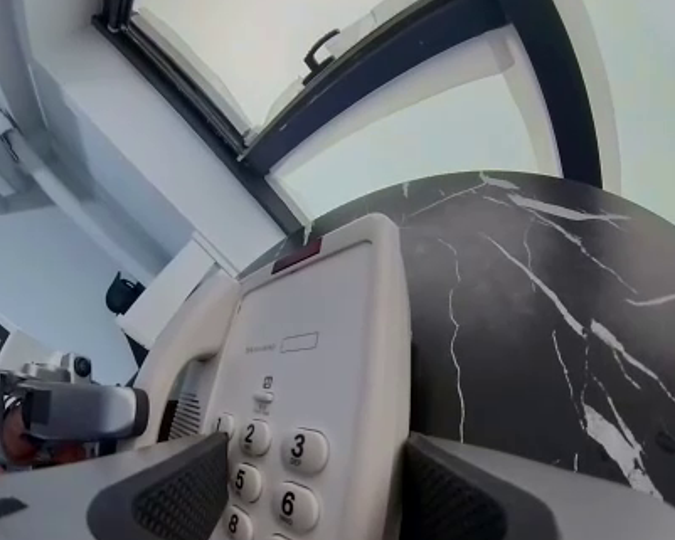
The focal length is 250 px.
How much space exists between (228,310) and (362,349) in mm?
96

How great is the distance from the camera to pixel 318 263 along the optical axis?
0.381 feet

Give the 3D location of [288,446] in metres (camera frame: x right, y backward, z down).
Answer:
(-0.016, -0.072, 0.059)

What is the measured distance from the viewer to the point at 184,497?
0.05 m

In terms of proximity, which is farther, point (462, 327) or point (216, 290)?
point (216, 290)

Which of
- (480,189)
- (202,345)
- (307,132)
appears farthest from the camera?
(307,132)

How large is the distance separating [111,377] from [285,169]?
1.70 metres

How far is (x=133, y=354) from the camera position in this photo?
1.25 m

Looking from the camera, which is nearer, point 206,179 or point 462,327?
point 462,327

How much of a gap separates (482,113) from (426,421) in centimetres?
61.4

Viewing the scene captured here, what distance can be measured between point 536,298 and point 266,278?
0.482ft

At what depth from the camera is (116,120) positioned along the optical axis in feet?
2.04

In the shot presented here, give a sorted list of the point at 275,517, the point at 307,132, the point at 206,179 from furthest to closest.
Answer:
the point at 206,179 > the point at 307,132 > the point at 275,517

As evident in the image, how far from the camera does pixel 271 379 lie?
0.09m

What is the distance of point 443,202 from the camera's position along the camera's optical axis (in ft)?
0.79

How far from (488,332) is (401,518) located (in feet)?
0.31

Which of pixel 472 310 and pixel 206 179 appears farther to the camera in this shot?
pixel 206 179

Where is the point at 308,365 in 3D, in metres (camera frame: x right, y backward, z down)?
(-0.010, -0.089, 0.035)

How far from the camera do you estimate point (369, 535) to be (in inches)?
2.02

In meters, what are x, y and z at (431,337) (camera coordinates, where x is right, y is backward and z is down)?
(0.053, -0.136, 0.036)

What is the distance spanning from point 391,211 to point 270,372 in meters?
0.24

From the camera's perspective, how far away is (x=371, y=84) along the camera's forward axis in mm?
516

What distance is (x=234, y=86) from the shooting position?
73.9 centimetres
